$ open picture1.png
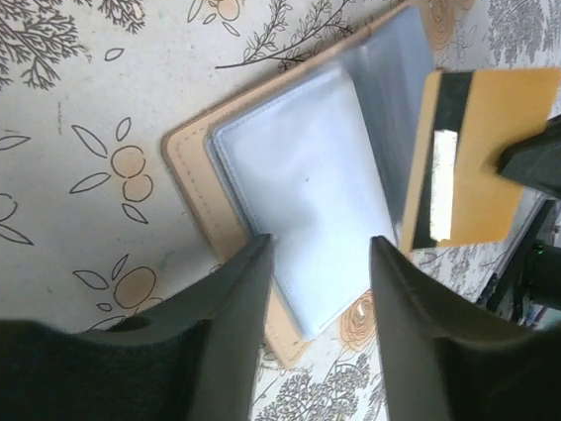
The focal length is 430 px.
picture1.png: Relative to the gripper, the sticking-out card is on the right.
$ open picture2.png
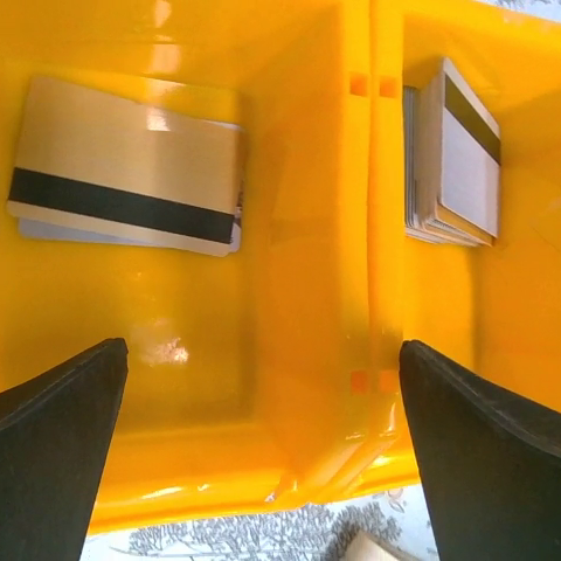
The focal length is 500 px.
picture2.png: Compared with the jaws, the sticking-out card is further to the left in the image.
